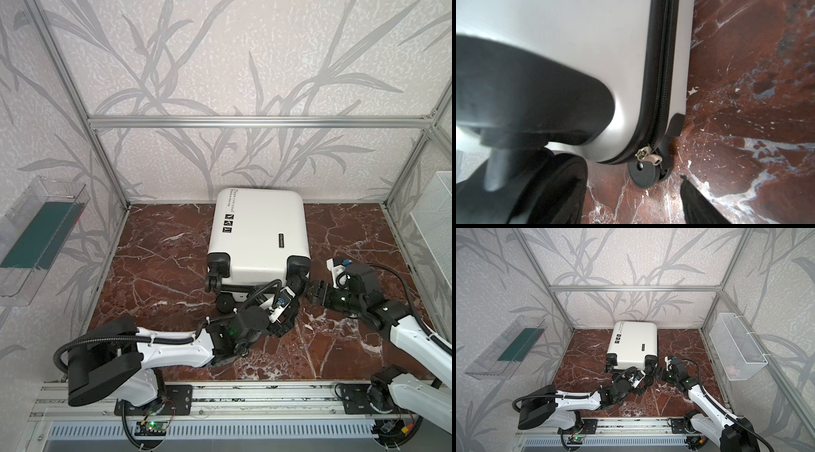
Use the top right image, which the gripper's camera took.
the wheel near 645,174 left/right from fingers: 0.022 m right
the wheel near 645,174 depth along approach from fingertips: 0.058 m
